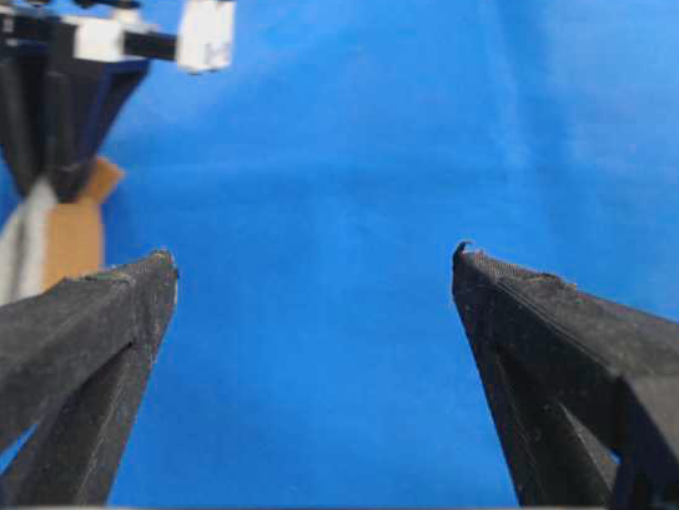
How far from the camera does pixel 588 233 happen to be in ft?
1.188

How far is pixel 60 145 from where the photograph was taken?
0.295 meters

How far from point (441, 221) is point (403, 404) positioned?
91 mm

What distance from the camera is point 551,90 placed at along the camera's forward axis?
1.329 ft

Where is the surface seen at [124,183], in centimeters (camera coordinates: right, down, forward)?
(-10.8, -3.6, 39.5)

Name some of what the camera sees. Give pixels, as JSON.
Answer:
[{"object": "sponge", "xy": [54, 236]}]

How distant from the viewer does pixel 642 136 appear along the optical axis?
386mm

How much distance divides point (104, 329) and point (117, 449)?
2.4 centimetres

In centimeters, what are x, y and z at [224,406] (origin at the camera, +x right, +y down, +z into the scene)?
(-4.8, 6.4, 33.3)

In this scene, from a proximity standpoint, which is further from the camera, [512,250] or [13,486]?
[512,250]

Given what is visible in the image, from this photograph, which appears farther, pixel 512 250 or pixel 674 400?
pixel 512 250

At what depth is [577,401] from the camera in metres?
0.104

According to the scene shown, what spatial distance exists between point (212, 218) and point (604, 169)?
18.7 centimetres

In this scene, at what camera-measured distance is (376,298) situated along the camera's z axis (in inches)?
13.95

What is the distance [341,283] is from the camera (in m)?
0.359

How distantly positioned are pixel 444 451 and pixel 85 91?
0.195m

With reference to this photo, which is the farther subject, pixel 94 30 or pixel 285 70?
pixel 285 70

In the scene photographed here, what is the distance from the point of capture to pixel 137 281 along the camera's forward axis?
140 millimetres
